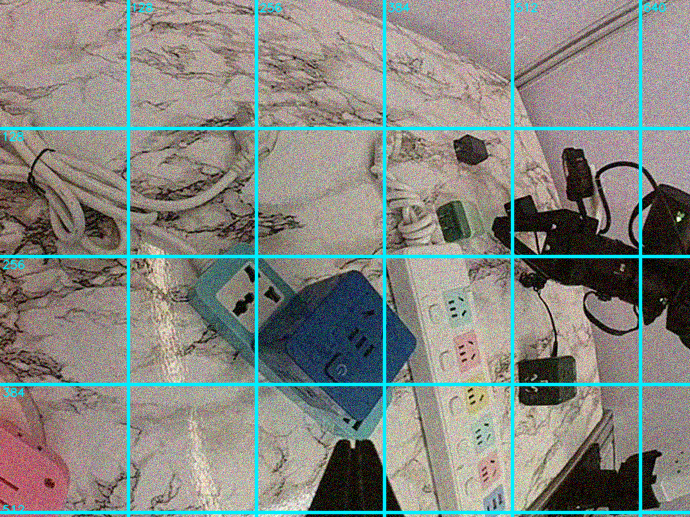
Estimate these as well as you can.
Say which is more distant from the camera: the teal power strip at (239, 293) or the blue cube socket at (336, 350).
The teal power strip.
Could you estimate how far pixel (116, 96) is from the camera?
Roughly 22 centimetres.
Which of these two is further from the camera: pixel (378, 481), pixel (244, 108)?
Pixel (244, 108).
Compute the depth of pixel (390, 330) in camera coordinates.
Roughly 19 centimetres.
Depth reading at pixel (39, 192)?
Roughly 18 centimetres.
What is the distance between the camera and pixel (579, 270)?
Roughly 30 centimetres.
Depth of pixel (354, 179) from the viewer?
Roughly 33 centimetres.
